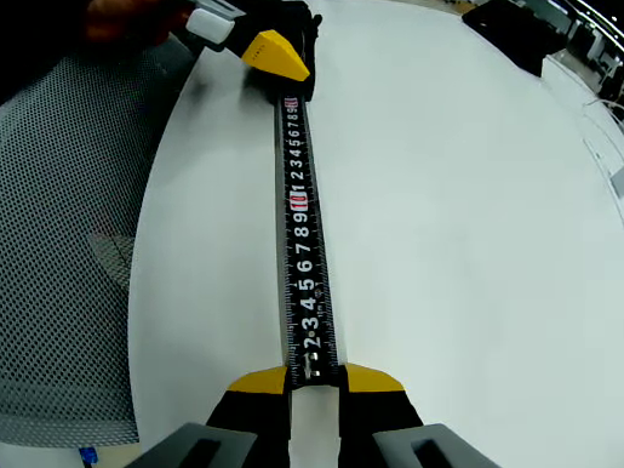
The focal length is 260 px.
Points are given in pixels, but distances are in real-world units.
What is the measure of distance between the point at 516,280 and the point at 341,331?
0.125 meters

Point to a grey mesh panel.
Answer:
[35, 269]

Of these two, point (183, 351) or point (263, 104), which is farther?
point (263, 104)

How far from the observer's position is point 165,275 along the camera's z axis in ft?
0.469

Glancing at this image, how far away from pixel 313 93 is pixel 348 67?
0.188ft

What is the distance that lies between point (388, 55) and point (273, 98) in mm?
142

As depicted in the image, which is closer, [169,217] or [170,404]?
[170,404]

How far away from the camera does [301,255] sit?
13.3 centimetres

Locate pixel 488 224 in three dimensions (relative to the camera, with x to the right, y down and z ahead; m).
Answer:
(0.122, -0.007, 0.147)

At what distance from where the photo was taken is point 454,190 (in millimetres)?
157

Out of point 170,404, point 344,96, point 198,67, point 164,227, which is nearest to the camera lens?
point 170,404

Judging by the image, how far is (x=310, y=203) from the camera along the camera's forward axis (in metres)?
0.147

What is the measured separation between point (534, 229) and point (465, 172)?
0.075 metres

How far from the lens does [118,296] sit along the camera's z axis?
0.474 ft

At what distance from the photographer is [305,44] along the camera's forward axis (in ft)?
0.574

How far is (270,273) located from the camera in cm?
14.1

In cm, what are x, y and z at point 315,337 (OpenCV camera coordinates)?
(0.2, 4.8, 11.3)

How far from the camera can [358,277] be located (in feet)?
0.457
